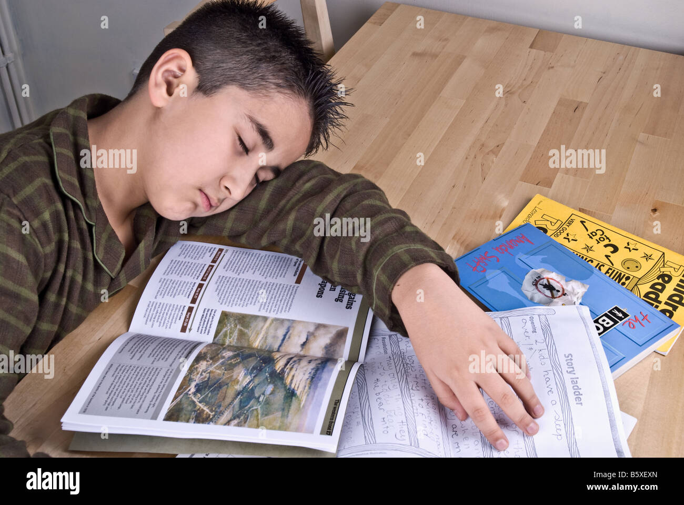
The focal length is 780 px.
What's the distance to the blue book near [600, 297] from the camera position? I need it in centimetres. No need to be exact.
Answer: 72 cm from the camera.
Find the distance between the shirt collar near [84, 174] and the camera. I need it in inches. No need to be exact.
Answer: Estimated at 28 in.
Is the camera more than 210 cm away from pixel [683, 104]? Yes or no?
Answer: no
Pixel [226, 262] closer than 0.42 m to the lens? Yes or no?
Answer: no
